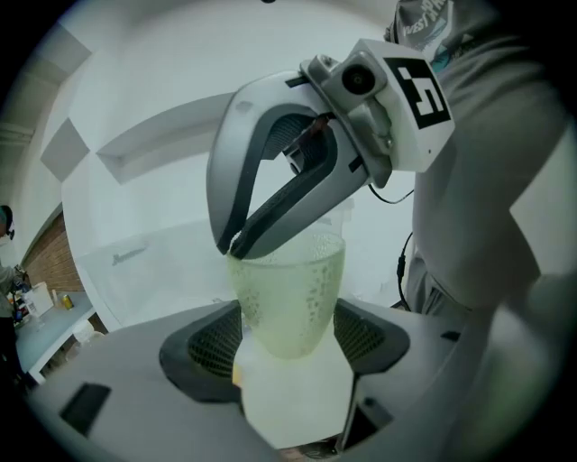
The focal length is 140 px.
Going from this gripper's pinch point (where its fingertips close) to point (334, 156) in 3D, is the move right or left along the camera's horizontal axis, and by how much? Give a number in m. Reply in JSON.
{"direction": "right", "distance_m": 0.028}

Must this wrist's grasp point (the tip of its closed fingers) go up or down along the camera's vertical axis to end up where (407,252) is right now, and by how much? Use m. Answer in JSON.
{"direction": "down", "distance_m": 0.090}

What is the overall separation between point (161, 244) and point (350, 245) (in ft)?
2.955

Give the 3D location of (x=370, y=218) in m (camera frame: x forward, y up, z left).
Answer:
(0.645, 0.068, -0.429)

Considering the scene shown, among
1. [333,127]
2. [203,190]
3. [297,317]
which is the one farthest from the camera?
[203,190]

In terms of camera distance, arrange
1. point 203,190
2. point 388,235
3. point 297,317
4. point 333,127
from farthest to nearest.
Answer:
point 388,235 > point 203,190 > point 333,127 > point 297,317

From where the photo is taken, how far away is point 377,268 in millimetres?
725

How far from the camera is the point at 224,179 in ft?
0.241

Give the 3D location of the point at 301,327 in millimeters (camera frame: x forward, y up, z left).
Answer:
(60, -48, -7)

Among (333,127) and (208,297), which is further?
(208,297)

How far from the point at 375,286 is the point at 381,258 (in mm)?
195

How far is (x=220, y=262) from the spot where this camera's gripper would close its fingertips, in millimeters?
529

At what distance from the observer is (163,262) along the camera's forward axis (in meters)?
0.498

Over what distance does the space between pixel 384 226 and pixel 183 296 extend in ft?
3.701

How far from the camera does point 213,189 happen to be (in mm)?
74

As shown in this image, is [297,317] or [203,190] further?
[203,190]

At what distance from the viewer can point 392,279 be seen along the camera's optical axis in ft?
2.578

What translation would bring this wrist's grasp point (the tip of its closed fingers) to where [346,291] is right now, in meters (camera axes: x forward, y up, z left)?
(0.592, -0.288, -0.321)

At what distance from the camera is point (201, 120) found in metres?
0.395

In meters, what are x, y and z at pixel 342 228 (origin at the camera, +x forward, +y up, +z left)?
(0.620, 0.015, -0.254)

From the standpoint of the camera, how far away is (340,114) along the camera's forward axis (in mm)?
84

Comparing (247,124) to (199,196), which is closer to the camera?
(247,124)

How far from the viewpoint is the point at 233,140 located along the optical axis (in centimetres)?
6.9

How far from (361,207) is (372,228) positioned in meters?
0.143

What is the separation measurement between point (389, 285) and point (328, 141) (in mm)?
1077

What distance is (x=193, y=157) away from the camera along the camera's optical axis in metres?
0.453

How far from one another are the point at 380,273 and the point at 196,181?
43.06 inches
